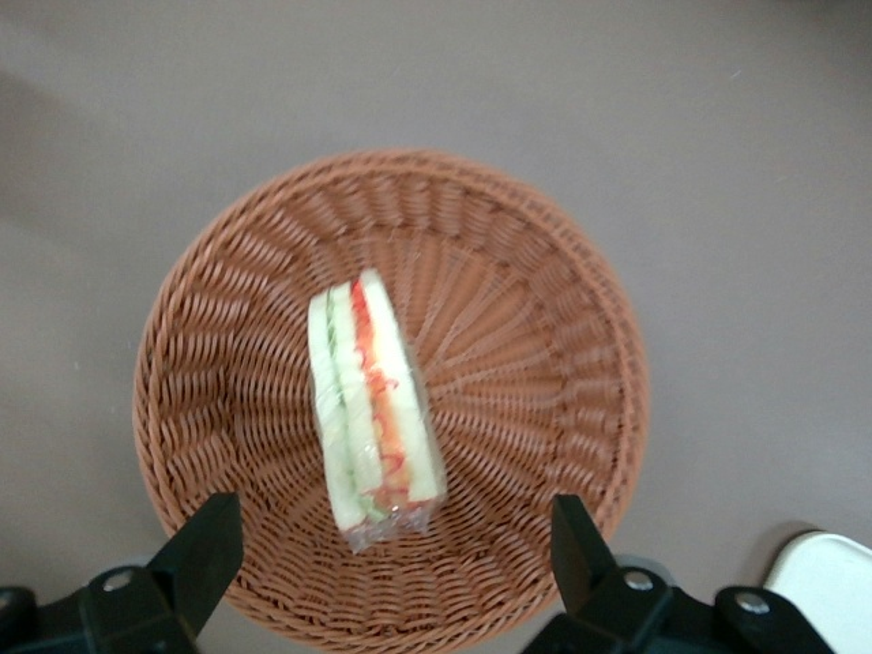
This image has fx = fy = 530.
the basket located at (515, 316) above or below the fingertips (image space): Above.
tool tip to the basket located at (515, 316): 20.0 cm.
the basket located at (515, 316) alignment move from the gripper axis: Right by 6.2 cm, up by 3.3 cm.
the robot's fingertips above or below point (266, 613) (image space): Above.
